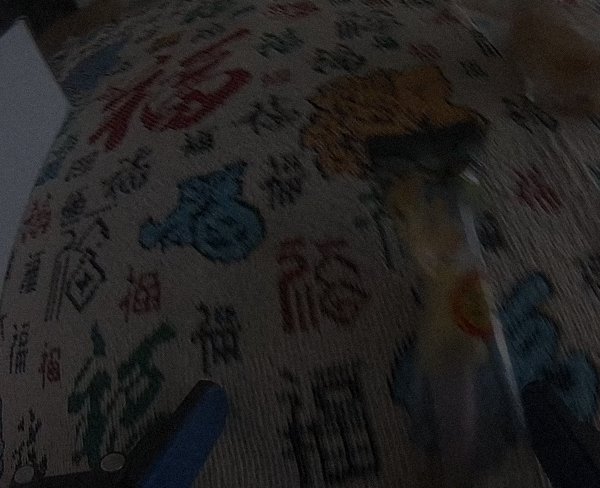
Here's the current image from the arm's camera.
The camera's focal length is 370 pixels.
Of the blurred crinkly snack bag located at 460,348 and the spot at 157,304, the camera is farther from the spot at 157,304.
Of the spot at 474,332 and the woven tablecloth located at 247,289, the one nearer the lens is the spot at 474,332.
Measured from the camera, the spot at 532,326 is 104 millimeters away.
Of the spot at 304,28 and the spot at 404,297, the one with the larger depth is the spot at 304,28.
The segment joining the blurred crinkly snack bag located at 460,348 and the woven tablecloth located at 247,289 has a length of 77 millimeters.
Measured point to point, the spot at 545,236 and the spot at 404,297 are 65 millimeters apart.
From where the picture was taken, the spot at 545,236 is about 121 millimeters away.
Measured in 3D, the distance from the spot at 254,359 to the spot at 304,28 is 231 millimeters.
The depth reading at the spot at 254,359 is 118 millimeters.
